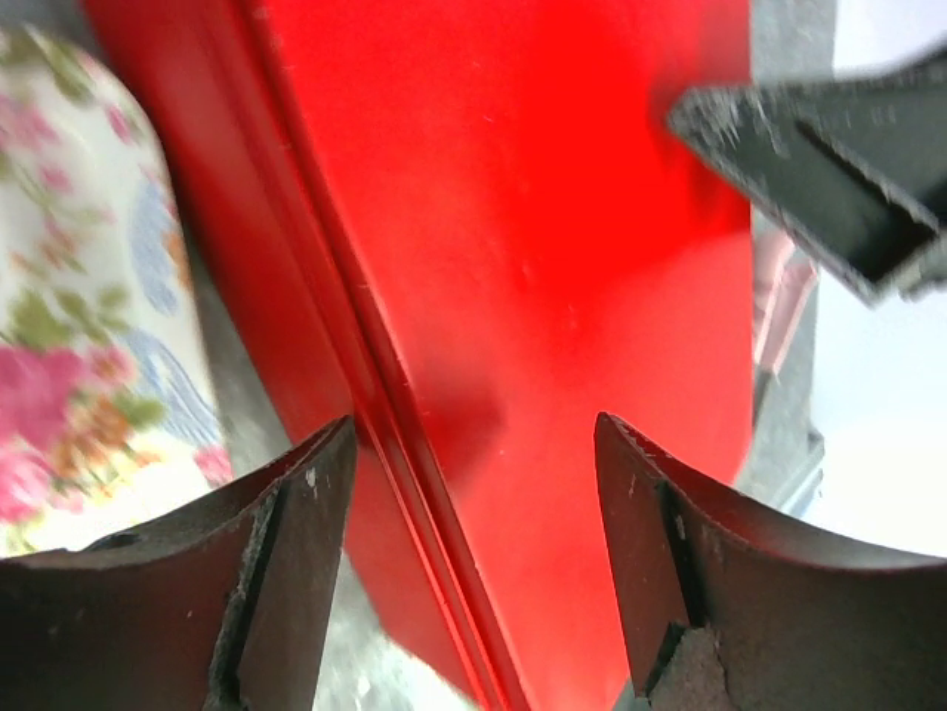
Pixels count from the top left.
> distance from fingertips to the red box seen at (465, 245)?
I'd put it at 47 mm.
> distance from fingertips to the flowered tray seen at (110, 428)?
I'd put it at 95 mm.
